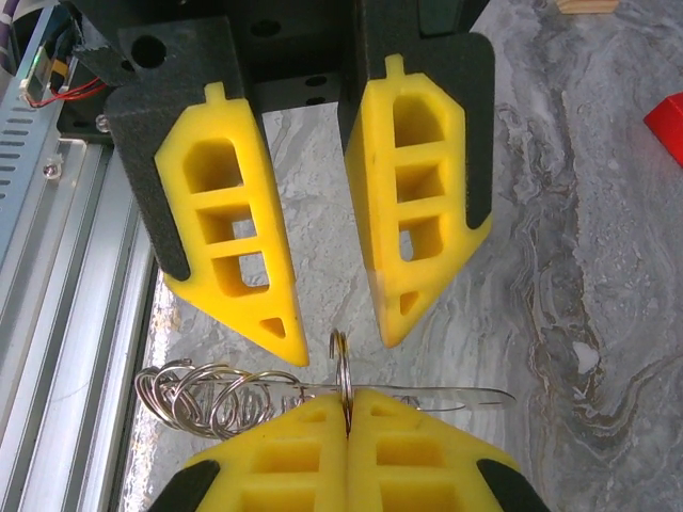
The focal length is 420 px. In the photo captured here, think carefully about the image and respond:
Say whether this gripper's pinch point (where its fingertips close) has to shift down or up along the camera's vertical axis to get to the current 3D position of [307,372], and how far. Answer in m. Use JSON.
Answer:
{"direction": "down", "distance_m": 0.038}

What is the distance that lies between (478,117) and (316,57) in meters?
0.047

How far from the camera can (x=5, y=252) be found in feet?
0.890

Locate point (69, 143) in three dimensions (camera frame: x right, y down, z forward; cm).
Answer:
(-20.5, -8.5, 31.0)

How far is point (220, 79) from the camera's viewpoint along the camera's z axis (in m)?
0.079

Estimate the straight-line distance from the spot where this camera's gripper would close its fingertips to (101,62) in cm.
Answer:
10.1

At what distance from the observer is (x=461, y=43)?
8.1 centimetres

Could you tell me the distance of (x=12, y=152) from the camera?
301 millimetres

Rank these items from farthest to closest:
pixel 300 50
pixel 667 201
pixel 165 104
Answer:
pixel 667 201, pixel 300 50, pixel 165 104

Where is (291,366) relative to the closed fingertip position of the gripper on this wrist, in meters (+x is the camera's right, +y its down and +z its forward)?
(-0.033, 0.034, 0.168)

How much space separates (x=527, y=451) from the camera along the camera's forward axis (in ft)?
0.841

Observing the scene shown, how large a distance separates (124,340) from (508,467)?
256mm

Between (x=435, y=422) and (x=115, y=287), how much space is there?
257 mm

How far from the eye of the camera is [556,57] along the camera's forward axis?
0.409 metres

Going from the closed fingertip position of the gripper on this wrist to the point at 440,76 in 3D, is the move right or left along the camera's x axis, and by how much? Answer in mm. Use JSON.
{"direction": "right", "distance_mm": 18}

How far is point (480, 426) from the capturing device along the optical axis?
0.852 ft

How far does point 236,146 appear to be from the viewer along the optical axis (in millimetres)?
81

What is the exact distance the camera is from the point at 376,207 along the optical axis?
0.294 feet

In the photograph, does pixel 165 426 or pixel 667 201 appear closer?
pixel 165 426

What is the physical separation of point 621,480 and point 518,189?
0.696 feet

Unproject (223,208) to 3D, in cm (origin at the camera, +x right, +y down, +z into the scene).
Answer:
(-2.5, -1.0, 8.7)

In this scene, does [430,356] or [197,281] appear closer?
[197,281]

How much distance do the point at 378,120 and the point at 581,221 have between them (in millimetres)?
308

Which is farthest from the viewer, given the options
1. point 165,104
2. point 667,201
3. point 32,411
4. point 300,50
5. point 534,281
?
point 667,201

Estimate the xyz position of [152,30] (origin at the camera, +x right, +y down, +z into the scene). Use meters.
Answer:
(-0.035, -0.042, 0.077)

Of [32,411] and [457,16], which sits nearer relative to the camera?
[457,16]

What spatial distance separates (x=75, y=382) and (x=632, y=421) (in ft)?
1.154
